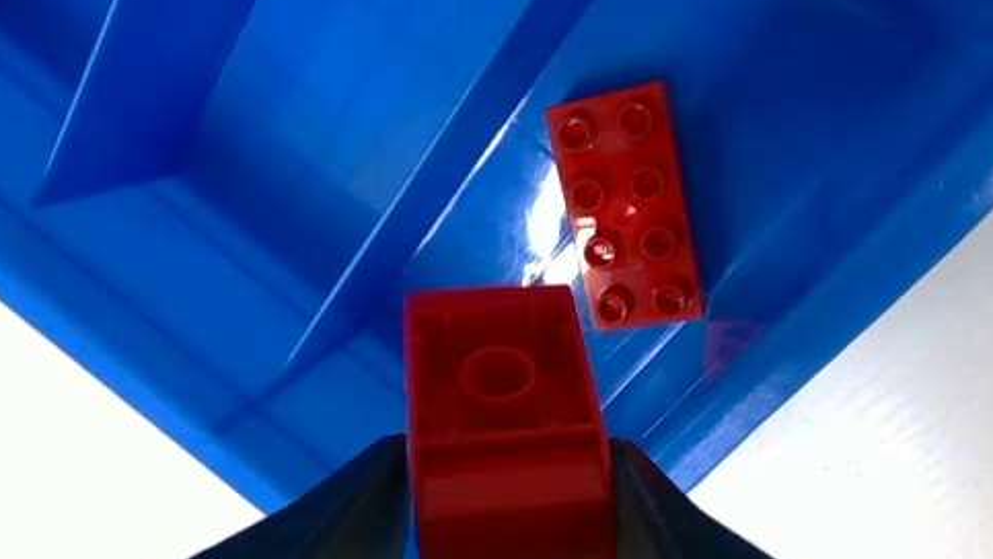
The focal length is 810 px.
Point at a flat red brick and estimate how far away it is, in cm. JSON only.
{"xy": [626, 204], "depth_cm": 21.3}
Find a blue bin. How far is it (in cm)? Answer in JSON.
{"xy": [272, 116], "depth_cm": 25.4}
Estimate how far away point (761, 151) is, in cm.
21.9
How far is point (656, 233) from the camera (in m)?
0.212
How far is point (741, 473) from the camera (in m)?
0.260
